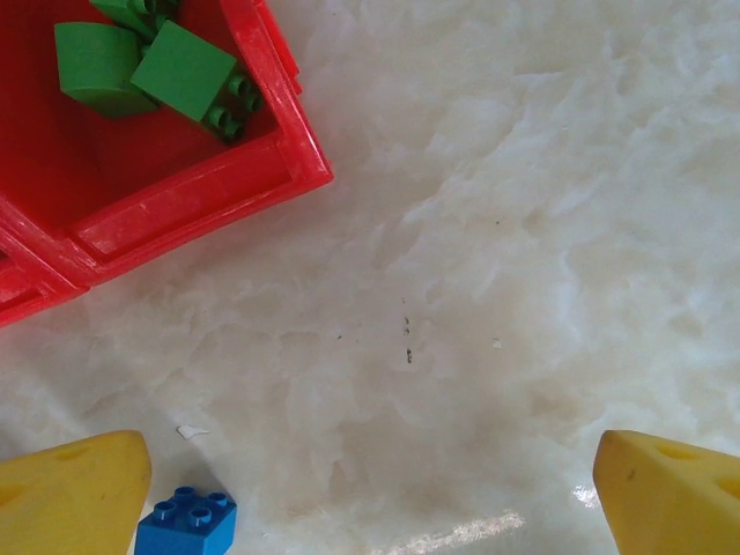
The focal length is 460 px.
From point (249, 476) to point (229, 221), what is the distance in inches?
4.78

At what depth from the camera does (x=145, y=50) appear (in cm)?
21.6

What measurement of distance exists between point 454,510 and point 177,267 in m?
0.17

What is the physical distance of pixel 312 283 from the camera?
0.22 m

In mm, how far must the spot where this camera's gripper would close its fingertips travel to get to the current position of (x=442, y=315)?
122

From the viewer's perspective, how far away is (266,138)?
0.573ft

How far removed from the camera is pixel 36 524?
64mm

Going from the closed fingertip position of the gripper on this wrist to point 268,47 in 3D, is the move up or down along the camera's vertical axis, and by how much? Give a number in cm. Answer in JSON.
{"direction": "up", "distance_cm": 11.3}

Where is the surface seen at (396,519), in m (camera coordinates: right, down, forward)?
(0.012, 0.109, 0.208)

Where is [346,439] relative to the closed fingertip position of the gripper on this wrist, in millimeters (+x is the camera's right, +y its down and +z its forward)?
(-12, 38, 119)

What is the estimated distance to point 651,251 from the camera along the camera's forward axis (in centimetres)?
20.0

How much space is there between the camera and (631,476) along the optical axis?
0.09m

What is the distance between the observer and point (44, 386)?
0.760ft

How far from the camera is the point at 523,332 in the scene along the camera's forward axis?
8.07 inches

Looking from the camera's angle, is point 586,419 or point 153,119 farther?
point 153,119

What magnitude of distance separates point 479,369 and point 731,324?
11.0 cm

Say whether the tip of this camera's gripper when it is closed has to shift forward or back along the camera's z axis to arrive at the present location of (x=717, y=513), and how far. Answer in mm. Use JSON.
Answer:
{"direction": "back", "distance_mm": 28}

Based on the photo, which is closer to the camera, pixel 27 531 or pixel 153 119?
pixel 27 531

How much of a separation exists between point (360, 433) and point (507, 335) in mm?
81

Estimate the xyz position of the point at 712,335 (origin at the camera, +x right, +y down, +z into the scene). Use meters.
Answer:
(0.149, 0.023, 0.195)

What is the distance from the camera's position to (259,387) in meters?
0.22

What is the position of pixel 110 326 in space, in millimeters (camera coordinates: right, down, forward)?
(-132, 22, 229)

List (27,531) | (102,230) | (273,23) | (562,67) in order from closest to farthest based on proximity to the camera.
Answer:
1. (27,531)
2. (273,23)
3. (102,230)
4. (562,67)

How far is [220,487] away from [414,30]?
0.785 ft

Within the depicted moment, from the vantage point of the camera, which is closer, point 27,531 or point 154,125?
point 27,531

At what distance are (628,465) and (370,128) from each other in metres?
0.18

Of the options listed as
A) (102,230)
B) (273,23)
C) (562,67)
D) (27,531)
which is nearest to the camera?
(27,531)
